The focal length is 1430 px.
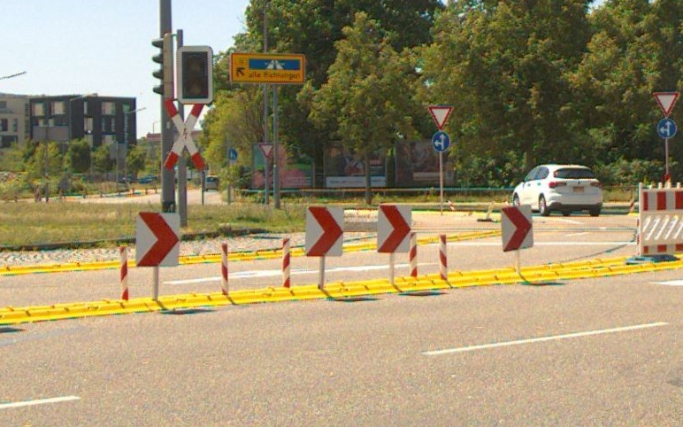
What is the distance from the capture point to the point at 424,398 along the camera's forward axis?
29.3 feet

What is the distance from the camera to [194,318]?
13.3m

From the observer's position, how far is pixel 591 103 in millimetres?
58827

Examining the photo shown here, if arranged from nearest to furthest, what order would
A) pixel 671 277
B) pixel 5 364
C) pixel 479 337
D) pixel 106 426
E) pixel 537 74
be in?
pixel 106 426, pixel 5 364, pixel 479 337, pixel 671 277, pixel 537 74

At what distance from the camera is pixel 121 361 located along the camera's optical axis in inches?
416

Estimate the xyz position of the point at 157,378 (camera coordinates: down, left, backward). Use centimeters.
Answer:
(105, 123, -972)

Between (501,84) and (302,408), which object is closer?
(302,408)

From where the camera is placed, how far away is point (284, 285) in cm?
1605

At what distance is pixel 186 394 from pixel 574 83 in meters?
51.3

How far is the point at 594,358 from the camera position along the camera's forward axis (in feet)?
34.4

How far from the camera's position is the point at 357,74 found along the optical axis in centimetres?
6835

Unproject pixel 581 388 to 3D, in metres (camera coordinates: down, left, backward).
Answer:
(1.07, -1.55, -9.18)

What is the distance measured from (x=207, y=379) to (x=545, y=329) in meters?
3.67

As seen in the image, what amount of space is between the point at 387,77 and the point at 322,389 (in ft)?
191

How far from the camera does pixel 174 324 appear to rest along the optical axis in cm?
1271

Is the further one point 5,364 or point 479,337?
point 479,337

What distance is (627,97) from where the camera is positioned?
54.5m

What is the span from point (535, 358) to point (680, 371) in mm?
1168

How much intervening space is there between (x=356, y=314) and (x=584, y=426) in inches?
228

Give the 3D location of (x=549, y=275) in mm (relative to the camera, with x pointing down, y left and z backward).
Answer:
(724, -2526, -17237)

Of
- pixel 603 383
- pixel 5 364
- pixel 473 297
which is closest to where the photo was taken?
pixel 603 383

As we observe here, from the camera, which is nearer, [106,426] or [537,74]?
[106,426]

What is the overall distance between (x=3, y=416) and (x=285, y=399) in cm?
164
